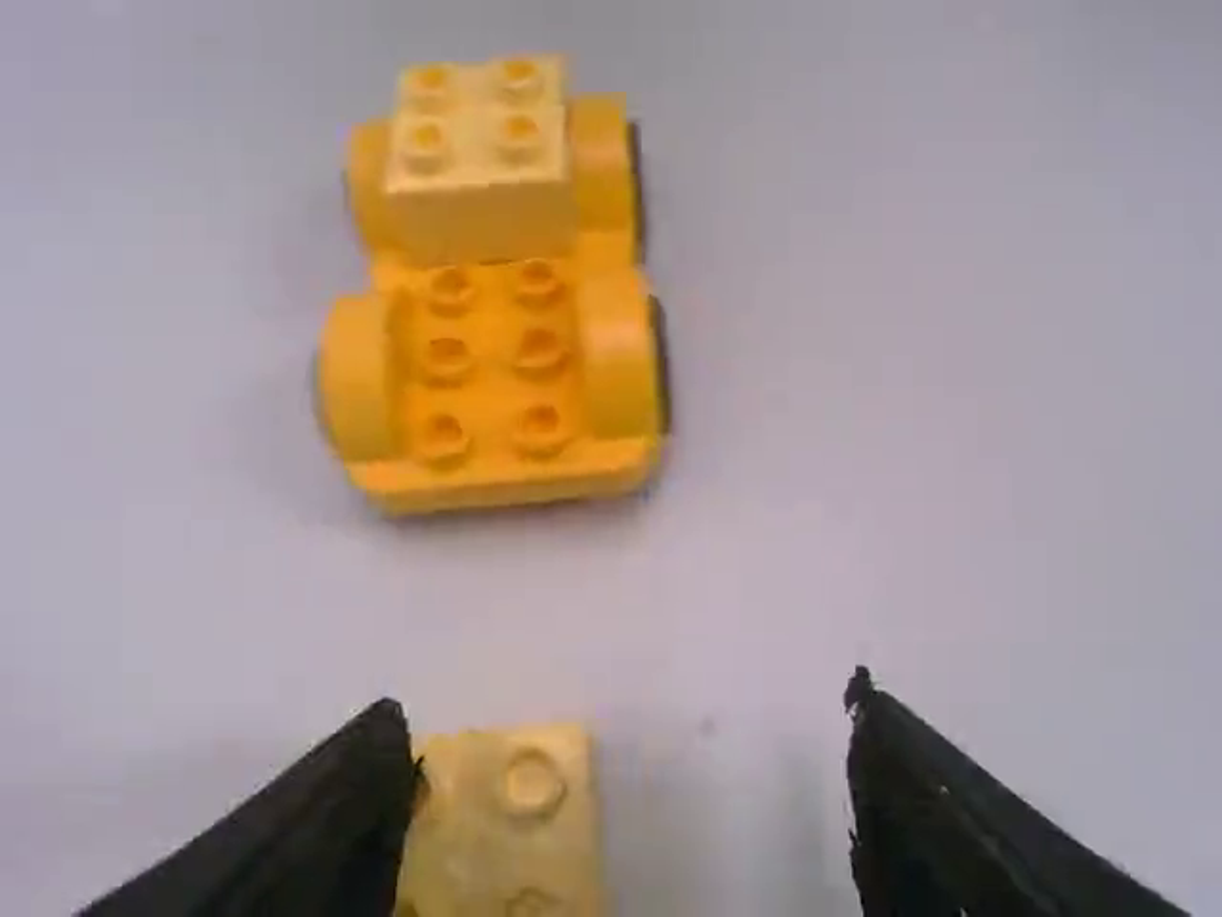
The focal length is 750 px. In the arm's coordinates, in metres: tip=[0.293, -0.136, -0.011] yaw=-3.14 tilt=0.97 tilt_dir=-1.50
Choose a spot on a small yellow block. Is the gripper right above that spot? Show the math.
Small yellow block: at (506, 812)
Going straight down, the gripper lands at: (650, 766)
Offset right in the image ≈ -0.018 m
Offset up in the image ≈ -0.008 m
Image right, in the arm's axes = (cos(yaw), sin(yaw)) = (cos(-3.14), sin(-3.14)) = (-1.000, -0.002)
Image up, in the arm's axes = (-sin(yaw), cos(yaw)) = (0.002, -1.000)
Move = offset right × image right + offset up × image up = -0.018 × (-1.000, -0.002) + (-0.008) × (0.002, -1.000) = (0.018, 0.008) m
Goal = tip + move = (0.293, -0.136) + (0.018, 0.008) = (0.311, -0.128) m
Length of the move = √(0.018² + 0.008²) = 0.01970 m
Lined up (within 0.02 m)? 0.01970 < 0.02, so yes
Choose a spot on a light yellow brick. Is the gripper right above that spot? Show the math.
Light yellow brick: at (480, 182)
Going straight down, the gripper lands at: (650, 766)
Offset right in the image ≈ -0.024 m
Offset up in the image ≈ 0.090 m
Image right, in the arm's axes = (cos(yaw), sin(yaw)) = (cos(-3.14), sin(-3.14)) = (-1.000, -0.002)
Image up, in the arm's axes = (-sin(yaw), cos(yaw)) = (0.002, -1.000)
Move = offset right × image right + offset up × image up = -0.024 × (-1.000, -0.002) + 0.090 × (0.002, -1.000) = (0.024, -0.090) m
Goal = tip + move = (0.293, -0.136) + (0.024, -0.090) = (0.317, -0.226) m
Length of the move = √(0.024² + (-0.090)²) = 0.093 m
Lined up (within 0.02 m)? 0.093 ≥ 0.02, so no
